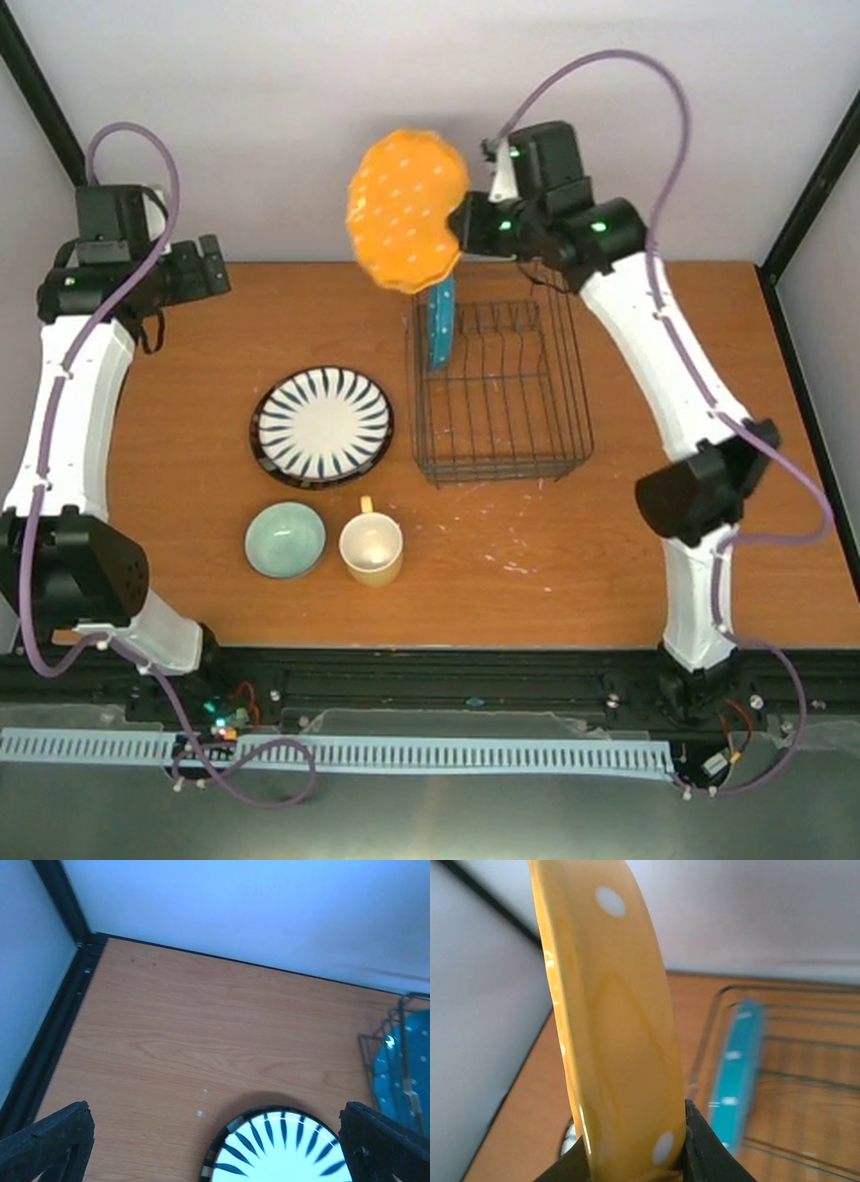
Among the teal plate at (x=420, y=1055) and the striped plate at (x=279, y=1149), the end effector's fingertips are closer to the striped plate.
